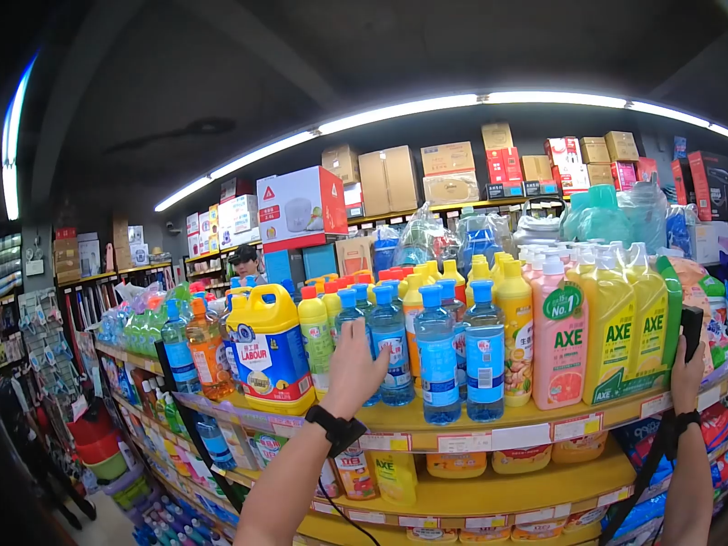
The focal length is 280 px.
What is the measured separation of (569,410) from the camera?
0.314 m

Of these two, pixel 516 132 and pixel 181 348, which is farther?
pixel 516 132

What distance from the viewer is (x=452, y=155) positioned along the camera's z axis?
2204 mm

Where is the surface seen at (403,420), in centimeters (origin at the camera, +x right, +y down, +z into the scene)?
(6.1, 25.1, 42.4)

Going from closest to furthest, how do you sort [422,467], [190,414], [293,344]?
[293,344], [422,467], [190,414]

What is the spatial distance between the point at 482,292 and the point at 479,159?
87.01 inches

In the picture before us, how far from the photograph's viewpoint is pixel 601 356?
289 millimetres

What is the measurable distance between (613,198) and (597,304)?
60.4cm

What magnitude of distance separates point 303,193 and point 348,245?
24.5 cm

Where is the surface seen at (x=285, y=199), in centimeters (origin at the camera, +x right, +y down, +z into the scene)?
(-28.5, -25.9, 94.9)

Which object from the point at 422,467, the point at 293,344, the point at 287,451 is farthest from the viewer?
the point at 422,467

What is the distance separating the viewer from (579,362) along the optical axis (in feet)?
1.037

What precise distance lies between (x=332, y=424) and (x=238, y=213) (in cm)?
292.2

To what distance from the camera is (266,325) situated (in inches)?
18.52

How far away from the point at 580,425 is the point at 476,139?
2.405 metres

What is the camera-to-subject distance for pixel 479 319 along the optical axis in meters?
0.378

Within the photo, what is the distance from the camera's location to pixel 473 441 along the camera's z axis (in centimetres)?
35.3

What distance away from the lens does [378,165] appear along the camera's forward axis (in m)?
2.303

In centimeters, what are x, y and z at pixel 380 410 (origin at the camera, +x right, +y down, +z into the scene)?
(2.6, 25.4, 47.3)

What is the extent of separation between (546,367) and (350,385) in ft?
0.954

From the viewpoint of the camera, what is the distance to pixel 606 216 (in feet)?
1.915

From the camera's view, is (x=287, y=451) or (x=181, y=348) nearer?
(x=287, y=451)

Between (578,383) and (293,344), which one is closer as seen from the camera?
(578,383)
